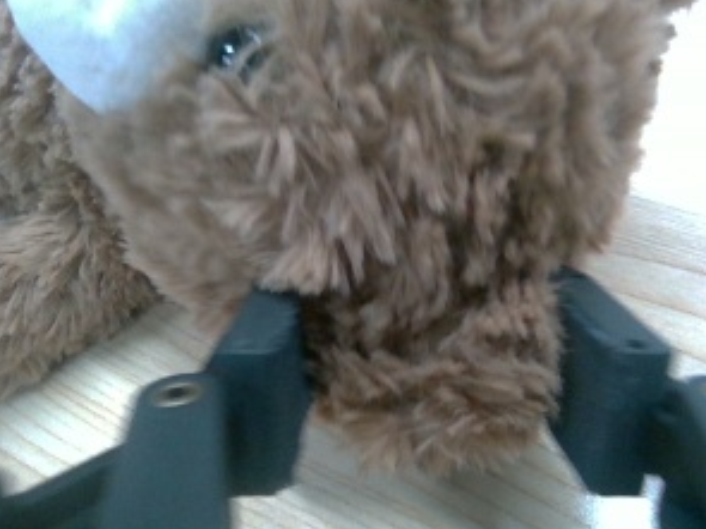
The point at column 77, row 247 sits 132 mm from the camera.
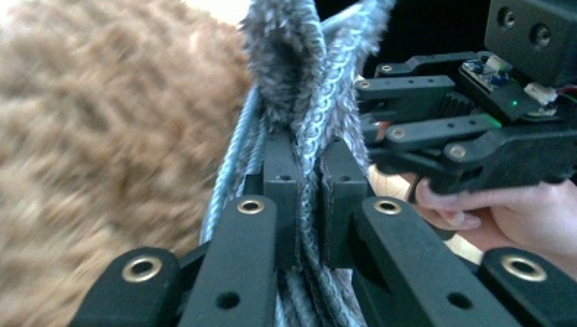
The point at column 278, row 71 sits 106 mm from the camera.
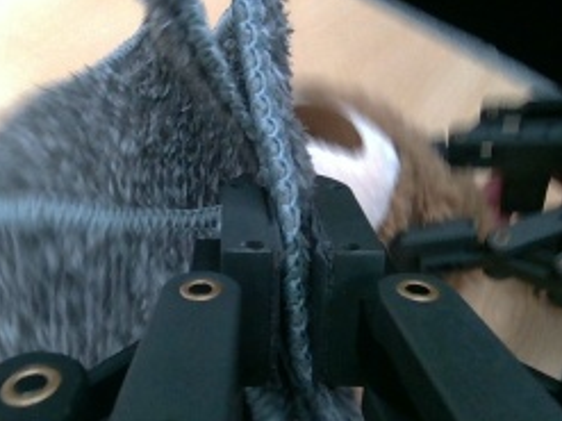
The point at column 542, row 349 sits 268 mm from the camera.
